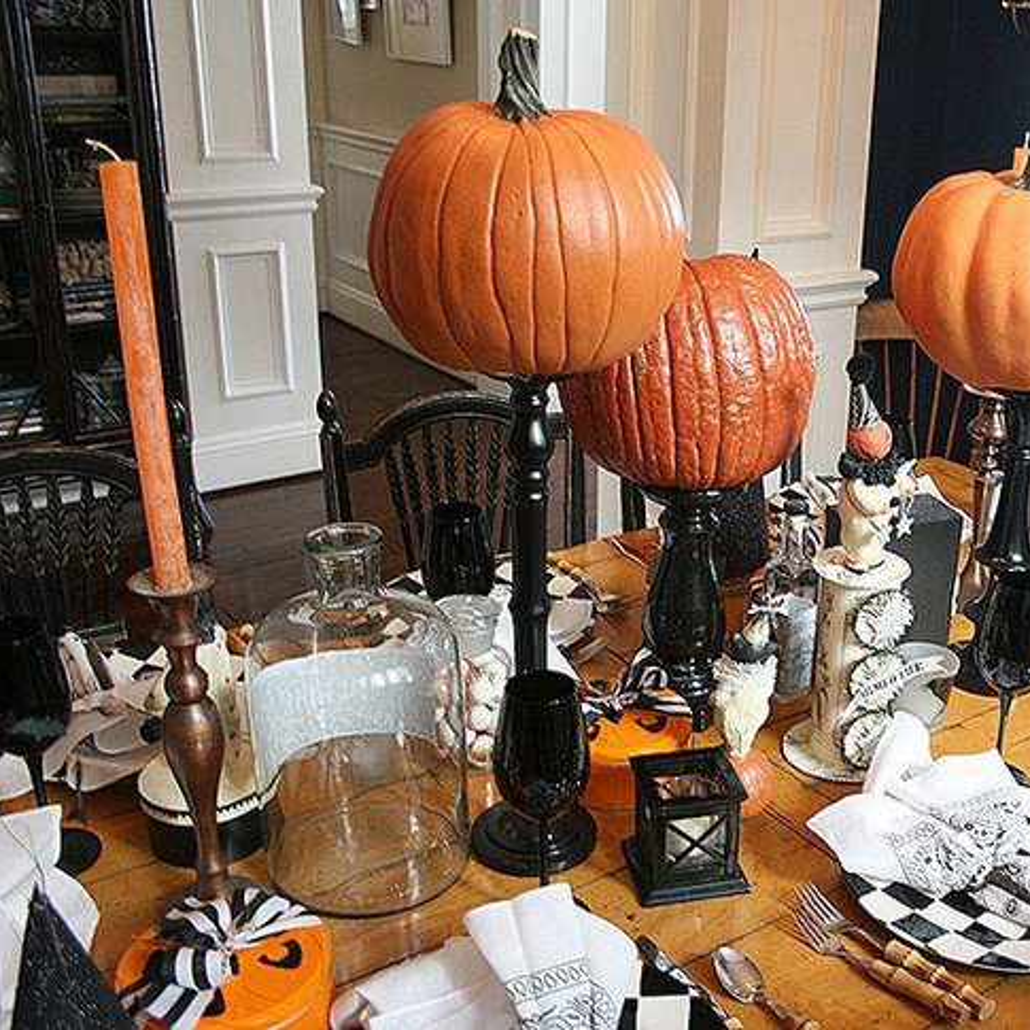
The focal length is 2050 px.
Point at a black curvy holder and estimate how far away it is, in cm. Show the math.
Position in the image: (531, 640)
Opposite edges: (527, 376), (531, 873)
Size in pixels = √((531 - 527)² + (873 - 376)²) = 497 px
Physical size ≈ 37.6 cm
Distance = focal length · physical size / size in pixels = 2050 · 37.6 / 497 = 155.1 cm
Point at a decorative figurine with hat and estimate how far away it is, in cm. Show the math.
Position in the image: (859, 602)
Opposite edges: (837, 780), (871, 364)
Size in pixels = √((871 - 837)² + (780 - 364)²) = 417 px
Physical size ≈ 33.7 cm
Distance = focal length · physical size / size in pixels = 2050 · 33.7 / 417 = 165.7 cm
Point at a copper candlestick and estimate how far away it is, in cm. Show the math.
Position in the image: (190, 721)
Opposite edges: (151, 572), (211, 899)
Size in pixels = √((211 - 151)² + (899 - 572)²) = 332 px
Physical size ≈ 22.6 cm
Distance = focal length · physical size / size in pixels = 2050 · 22.6 / 332 = 139.5 cm
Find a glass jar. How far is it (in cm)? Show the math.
Position in the image: (357, 735)
Opposite edges: (340, 523), (370, 914)
Size in pixels = √((370 - 340)² + (914 - 523)²) = 392 px
Physical size ≈ 29.8 cm
Distance = focal length · physical size / size in pixels = 2050 · 29.8 / 392 = 155.8 cm
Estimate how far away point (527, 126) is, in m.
1.468
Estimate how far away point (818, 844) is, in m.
1.593
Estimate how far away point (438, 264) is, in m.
1.447
